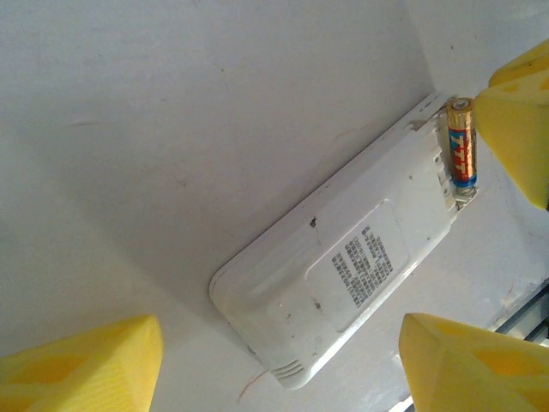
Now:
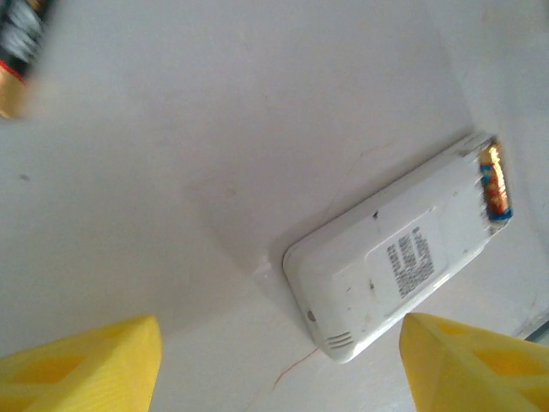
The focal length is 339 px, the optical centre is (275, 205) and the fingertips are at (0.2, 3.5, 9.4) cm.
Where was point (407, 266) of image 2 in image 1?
[360, 272]
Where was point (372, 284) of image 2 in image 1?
[318, 303]
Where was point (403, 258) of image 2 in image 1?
[354, 265]
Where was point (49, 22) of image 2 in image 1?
out of view
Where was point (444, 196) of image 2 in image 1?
[397, 183]
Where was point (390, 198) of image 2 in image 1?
[331, 198]
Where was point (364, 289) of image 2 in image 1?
[309, 311]
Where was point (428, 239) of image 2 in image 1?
[382, 237]
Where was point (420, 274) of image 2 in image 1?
[377, 276]
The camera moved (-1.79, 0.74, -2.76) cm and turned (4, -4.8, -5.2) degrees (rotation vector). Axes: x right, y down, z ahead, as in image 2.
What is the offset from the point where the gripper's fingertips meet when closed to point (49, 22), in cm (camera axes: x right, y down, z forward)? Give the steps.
Same point in image 1: out of view, so can't triangulate
Depth by eye ≈ 8.9 cm
Right of the camera = (x - centre x) · depth / focal length = (49 - 275) · 8.9 / 339 = -5.9 cm
Down from the camera = (y - centre y) · depth / focal length = (22 - 205) · 8.9 / 339 = -4.8 cm
From the fingertips = (right, down, depth) - fingertips = (-5.9, -4.8, 8.9) - (0.2, 3.5, 9.4) = (-6.1, -8.3, -0.5) cm
If I closed now, would that point be between the fingertips? no
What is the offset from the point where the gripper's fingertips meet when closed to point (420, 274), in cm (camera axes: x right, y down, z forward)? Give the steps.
Same point in image 1: (377, 276)
Lens distortion: small
With the camera's turn undone = (377, 276) rotated by (-4, 4.8, 5.2) degrees = (403, 314)
Disparity in y = 314 - 274 = 40 px
Pixels from centre = 314 - 205 = 109 px
Depth = (focal length · move down - pixels from centre · move ahead) / disparity = (339 · 0.74 - 109 · (-2.76)) / 40 = (250.86 - (-300.84)) / 40 = 551.7 / 40 = 13.8 cm
Right of the camera = (x - centre x) · depth / focal length = (420 - 275) · 13.8 / 339 = 5.9 cm
Down from the camera = (y - centre y) · depth / focal length = (274 - 205) · 13.8 / 339 = 2.8 cm
From the fingertips = (right, down, depth) - fingertips = (5.9, 2.8, 13.8) - (0.2, 3.5, 9.4) = (5.7, -0.7, 4.4) cm
If I closed now, would that point be between the fingertips? no
